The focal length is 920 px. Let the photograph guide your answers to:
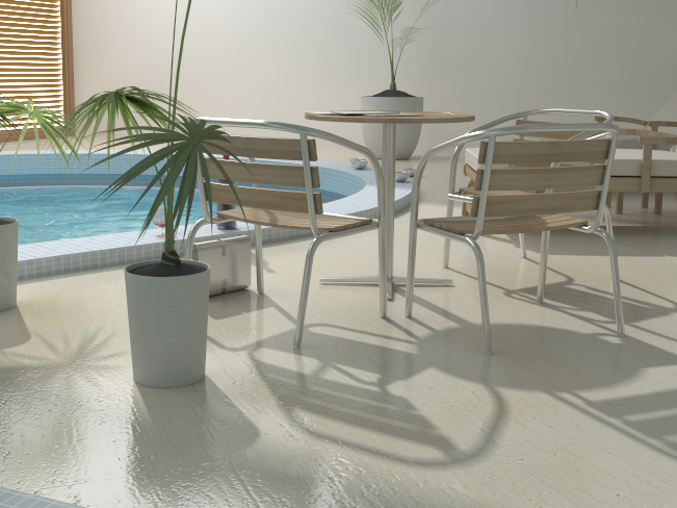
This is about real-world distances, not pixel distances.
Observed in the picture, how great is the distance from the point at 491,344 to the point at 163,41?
9.45m

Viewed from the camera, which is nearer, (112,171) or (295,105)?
(112,171)

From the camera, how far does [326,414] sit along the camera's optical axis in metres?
2.45

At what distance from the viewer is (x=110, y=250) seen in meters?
4.22

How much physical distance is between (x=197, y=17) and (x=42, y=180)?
3334mm

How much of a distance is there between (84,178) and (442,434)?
7.50 meters

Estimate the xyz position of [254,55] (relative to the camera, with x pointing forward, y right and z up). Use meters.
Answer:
(11.09, -1.02, 2.41)

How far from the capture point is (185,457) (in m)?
2.17

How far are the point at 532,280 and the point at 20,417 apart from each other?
237 centimetres

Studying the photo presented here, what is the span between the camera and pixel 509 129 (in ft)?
9.51

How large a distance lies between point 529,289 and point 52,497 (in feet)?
7.88

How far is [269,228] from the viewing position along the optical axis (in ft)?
15.9

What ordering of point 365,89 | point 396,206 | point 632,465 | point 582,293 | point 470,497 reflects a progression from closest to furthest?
point 470,497
point 632,465
point 582,293
point 396,206
point 365,89

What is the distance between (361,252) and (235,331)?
5.00 feet

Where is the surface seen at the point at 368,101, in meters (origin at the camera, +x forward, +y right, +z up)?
(9.35, 0.31, 1.55)

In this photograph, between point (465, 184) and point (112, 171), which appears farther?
point (112, 171)

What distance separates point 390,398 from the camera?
2.58m

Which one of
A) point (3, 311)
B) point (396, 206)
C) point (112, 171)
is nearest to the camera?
point (3, 311)

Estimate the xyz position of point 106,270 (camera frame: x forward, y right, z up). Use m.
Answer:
(4.14, -1.05, -0.07)

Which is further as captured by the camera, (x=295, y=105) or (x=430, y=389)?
(x=295, y=105)

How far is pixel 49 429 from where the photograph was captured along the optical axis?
91.2 inches

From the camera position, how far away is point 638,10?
9315 millimetres

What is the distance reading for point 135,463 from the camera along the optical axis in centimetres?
213
